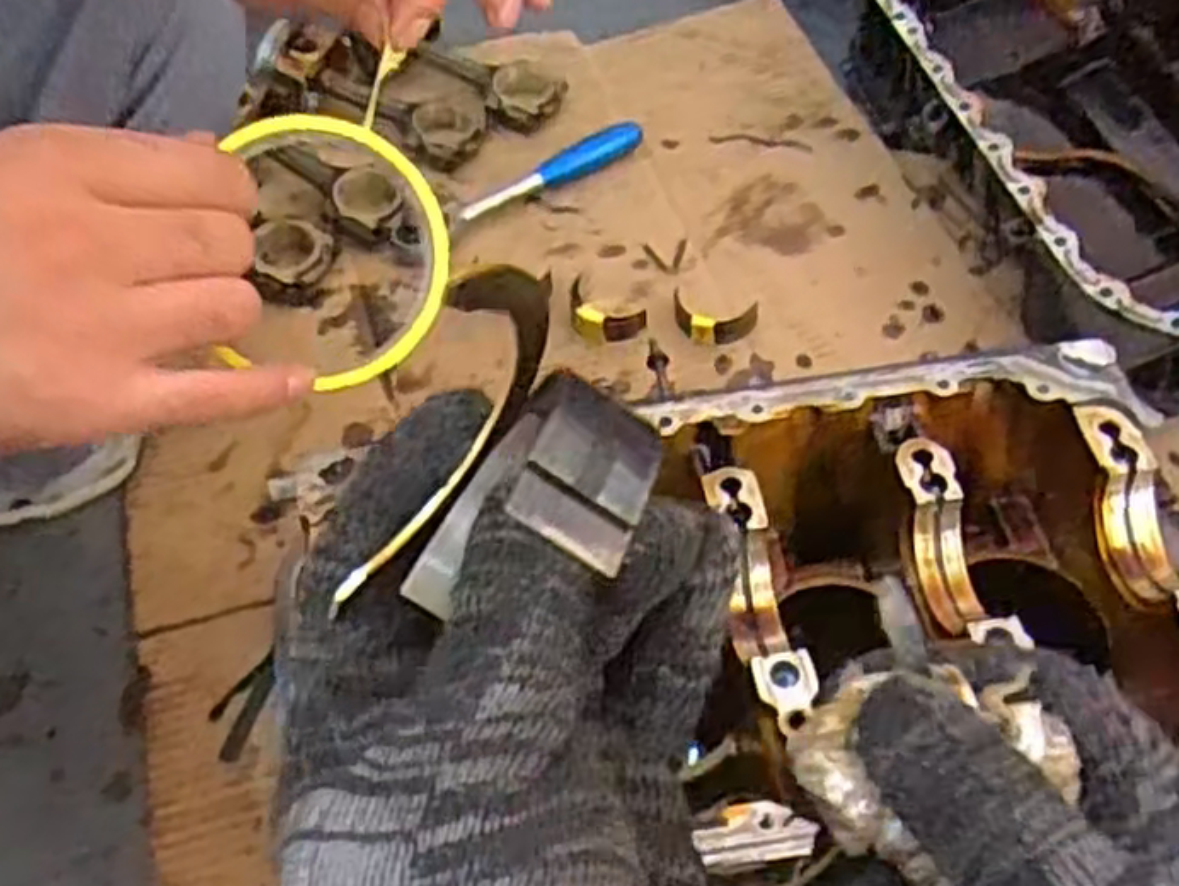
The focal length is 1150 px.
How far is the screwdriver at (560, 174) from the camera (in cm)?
99.3
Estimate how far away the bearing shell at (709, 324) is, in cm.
88.0
